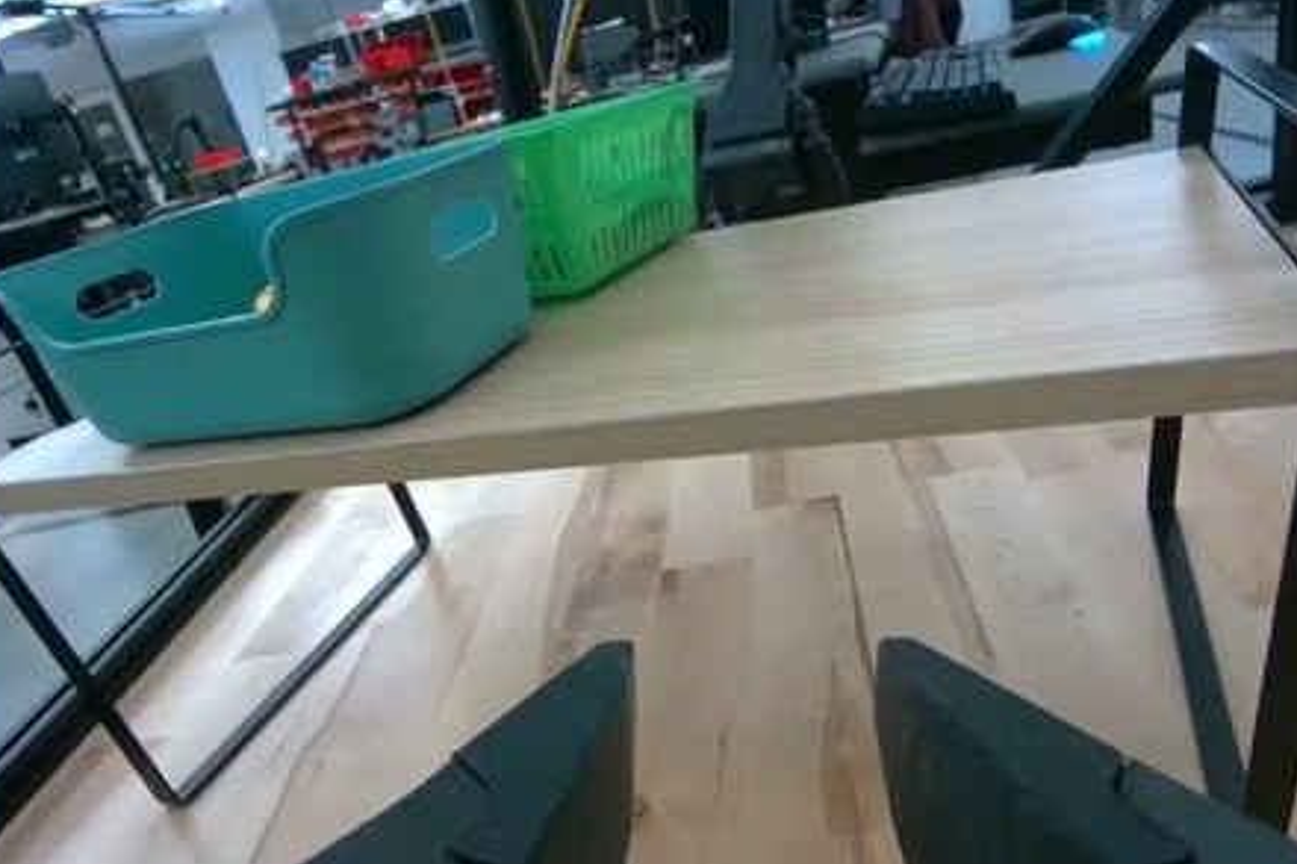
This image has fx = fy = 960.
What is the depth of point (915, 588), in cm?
38.3
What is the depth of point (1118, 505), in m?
0.406
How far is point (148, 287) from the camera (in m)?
0.343
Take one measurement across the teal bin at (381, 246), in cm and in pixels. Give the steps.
Physical size ~ 14.8 cm
Edges: (54, 373), (523, 255)
Size in pixels = sqrt((523 - 54)**2 + (373 - 255)**2) = 484 px
